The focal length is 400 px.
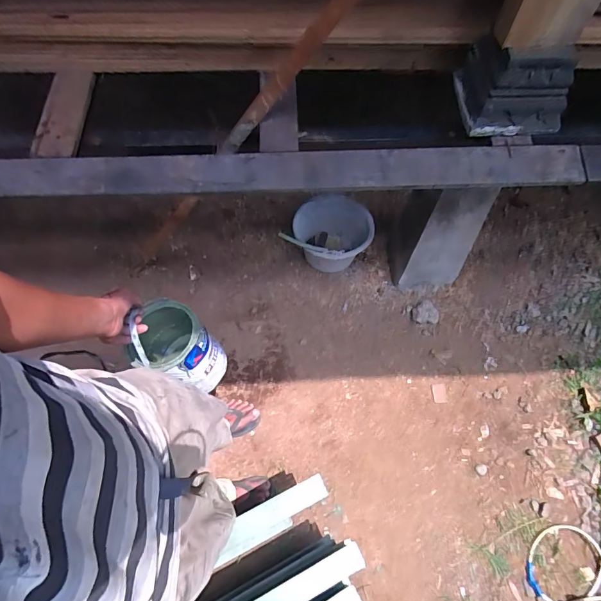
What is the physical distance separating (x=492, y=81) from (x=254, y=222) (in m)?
1.092

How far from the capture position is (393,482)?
125.4 centimetres

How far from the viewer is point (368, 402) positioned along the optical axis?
1.369 m

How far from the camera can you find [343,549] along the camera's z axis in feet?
2.869

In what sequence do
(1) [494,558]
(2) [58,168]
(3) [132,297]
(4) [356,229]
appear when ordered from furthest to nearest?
(4) [356,229], (1) [494,558], (2) [58,168], (3) [132,297]

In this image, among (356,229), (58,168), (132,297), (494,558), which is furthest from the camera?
(356,229)

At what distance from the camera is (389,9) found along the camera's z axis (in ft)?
2.897

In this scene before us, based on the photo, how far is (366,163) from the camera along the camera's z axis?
888 millimetres

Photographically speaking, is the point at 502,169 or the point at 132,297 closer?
the point at 132,297

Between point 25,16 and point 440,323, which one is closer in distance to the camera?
point 25,16

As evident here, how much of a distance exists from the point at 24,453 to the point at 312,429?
115.0 cm

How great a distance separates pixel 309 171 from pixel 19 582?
81.4 cm

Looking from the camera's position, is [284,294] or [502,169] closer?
[502,169]

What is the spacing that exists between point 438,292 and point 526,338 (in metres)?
0.366

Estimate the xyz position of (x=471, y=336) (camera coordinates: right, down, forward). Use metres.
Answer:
(0.652, 0.140, 1.510)

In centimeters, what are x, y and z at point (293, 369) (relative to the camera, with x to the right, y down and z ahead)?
(-2.6, 24.9, 142.0)

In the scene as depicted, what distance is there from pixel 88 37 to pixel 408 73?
0.769 metres

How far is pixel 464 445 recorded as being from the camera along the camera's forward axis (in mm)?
1308

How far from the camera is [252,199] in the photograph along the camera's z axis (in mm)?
1713

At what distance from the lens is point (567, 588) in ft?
3.748

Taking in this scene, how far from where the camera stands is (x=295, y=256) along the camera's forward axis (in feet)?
5.243

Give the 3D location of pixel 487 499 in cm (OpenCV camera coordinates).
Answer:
(59.1, 63.2, 124.5)

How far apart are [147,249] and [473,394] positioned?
1.362 meters
